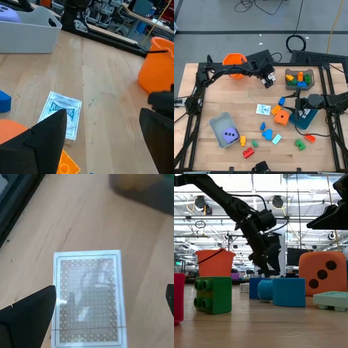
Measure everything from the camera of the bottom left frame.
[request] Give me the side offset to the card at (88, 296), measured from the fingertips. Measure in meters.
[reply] Left: 0.017m
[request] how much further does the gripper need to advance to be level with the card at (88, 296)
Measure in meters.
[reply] 0.025m
